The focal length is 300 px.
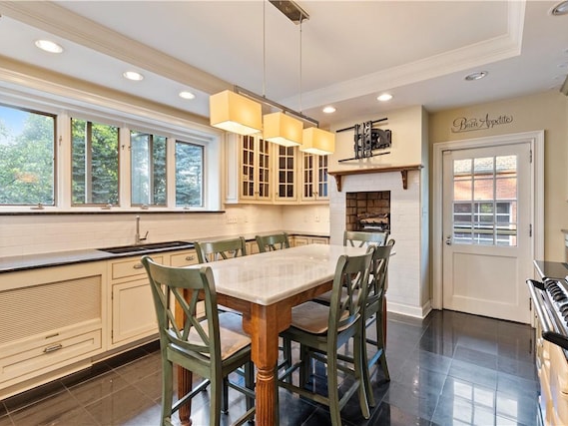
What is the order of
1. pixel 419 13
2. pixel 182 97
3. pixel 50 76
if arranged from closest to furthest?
pixel 419 13 → pixel 50 76 → pixel 182 97

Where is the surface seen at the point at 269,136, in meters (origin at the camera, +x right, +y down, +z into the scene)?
(-0.11, -0.57, 2.23)

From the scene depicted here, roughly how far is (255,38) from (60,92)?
1.78 m

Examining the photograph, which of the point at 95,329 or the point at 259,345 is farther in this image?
the point at 95,329

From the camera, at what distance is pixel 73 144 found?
2935mm

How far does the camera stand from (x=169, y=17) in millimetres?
2177

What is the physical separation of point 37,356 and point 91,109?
7.31ft

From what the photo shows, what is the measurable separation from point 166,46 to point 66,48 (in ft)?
2.35

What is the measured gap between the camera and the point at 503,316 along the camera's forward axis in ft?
11.1

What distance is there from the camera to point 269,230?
492 centimetres

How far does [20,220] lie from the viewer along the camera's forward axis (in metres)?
2.49

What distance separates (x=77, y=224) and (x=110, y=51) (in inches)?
62.0

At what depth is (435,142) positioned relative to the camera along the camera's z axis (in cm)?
373

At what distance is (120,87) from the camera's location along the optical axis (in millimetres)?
2962

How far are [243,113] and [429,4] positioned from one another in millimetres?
1498

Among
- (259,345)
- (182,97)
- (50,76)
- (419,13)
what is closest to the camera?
(259,345)

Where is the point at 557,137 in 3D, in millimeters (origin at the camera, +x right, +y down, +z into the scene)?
(2814, -780, 3069)

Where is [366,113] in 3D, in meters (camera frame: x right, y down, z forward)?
(1.05, -1.26, 3.79)

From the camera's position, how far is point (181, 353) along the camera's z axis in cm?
152

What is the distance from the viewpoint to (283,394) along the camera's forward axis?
2076mm

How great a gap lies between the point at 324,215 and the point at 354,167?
3.54ft

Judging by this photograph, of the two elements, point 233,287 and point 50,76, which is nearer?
point 233,287

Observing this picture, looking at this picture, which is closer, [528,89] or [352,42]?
[352,42]
